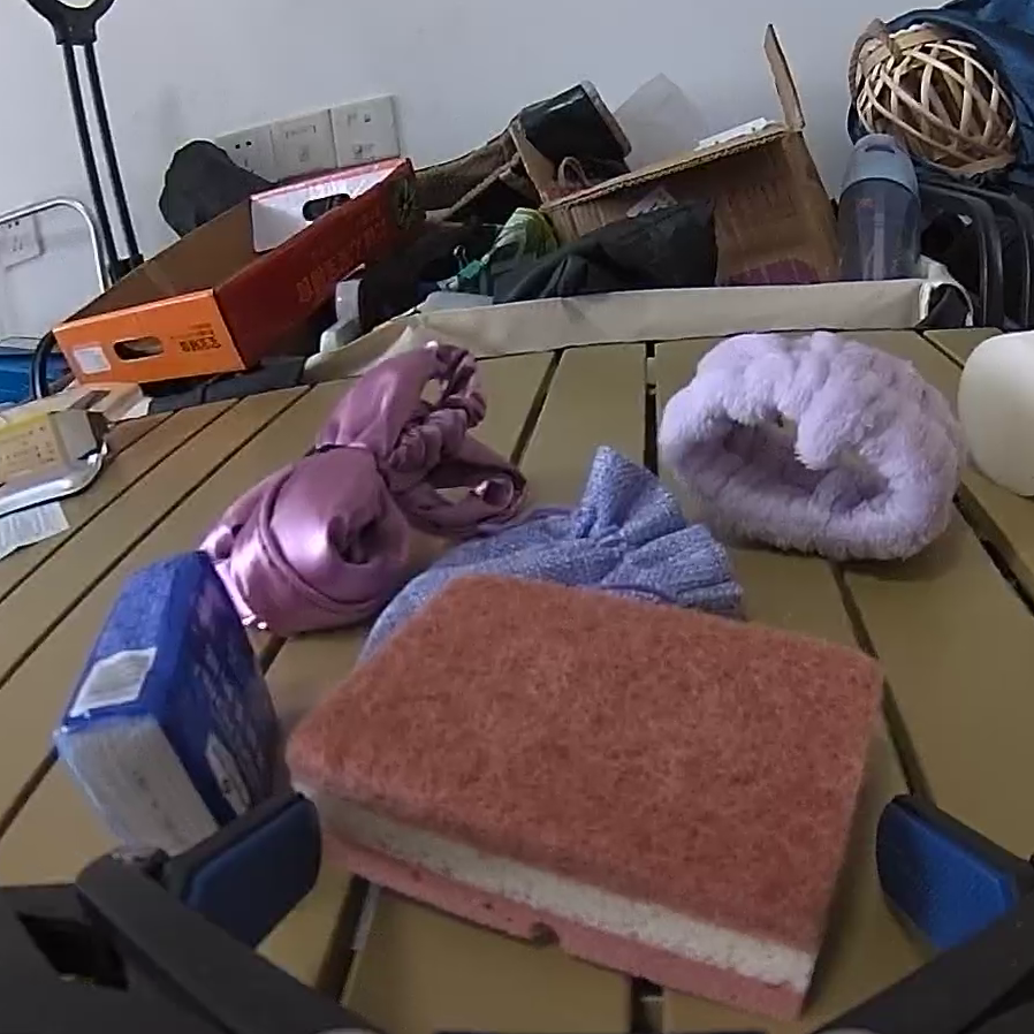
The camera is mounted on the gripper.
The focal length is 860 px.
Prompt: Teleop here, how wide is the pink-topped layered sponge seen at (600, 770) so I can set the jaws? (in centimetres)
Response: Approximately 6.7 centimetres.

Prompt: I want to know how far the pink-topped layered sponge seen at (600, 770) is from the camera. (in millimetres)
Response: Its depth is about 137 millimetres.

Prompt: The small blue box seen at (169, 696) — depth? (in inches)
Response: Roughly 5.8 inches from the viewpoint.

